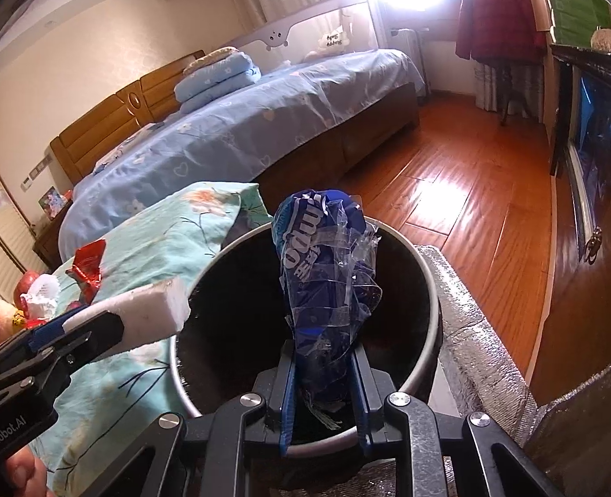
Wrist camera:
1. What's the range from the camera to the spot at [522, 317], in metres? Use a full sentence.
The estimated depth of the spot at [522, 317] from the camera is 0.512 m.
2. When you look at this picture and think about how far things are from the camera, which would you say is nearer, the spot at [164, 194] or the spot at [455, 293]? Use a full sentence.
In the comparison between the spot at [164, 194] and the spot at [455, 293], the closer to the camera is the spot at [455, 293].
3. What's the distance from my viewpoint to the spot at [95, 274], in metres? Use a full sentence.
The scene depth at the spot at [95, 274] is 0.275 m.
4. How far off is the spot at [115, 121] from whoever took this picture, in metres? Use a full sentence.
Looking through the camera, the spot at [115, 121] is about 1.833 m away.
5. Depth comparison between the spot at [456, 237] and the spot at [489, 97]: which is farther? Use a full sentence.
Of the spot at [456, 237] and the spot at [489, 97], the one sitting further away is the spot at [489, 97].
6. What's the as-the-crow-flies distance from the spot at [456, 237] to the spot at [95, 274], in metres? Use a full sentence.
The 3D distance between the spot at [456, 237] and the spot at [95, 274] comes to 0.909 m.
